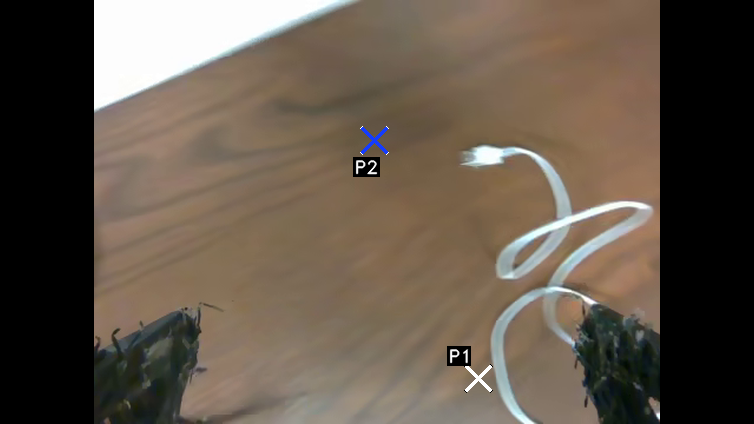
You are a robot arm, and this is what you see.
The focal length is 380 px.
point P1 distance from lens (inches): 11.7
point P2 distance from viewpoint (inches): 13.4
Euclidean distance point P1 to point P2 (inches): 8.4
